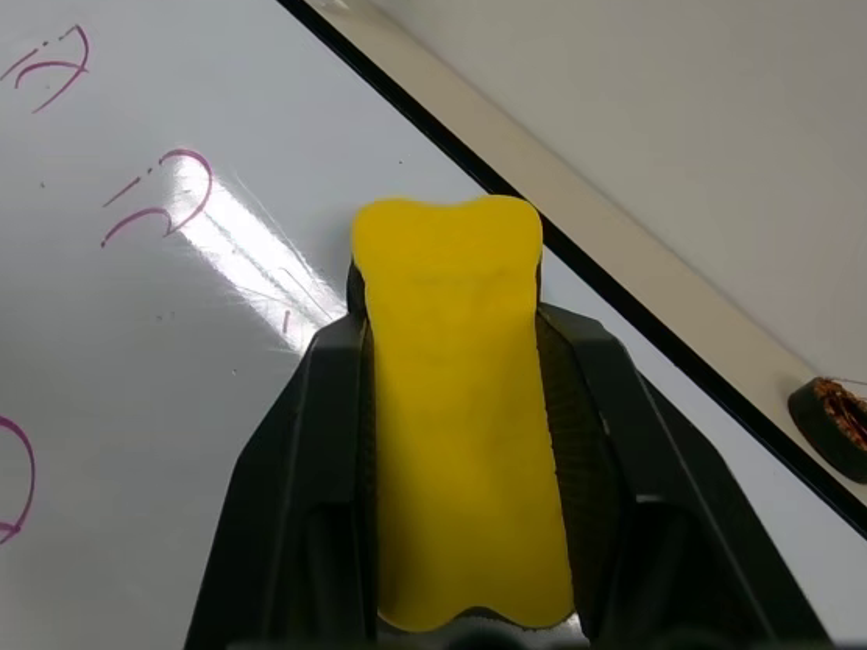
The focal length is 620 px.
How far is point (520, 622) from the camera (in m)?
0.079
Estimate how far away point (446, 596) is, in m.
0.079
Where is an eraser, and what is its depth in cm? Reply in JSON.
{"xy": [454, 418], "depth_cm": 8.9}
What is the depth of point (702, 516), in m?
0.061
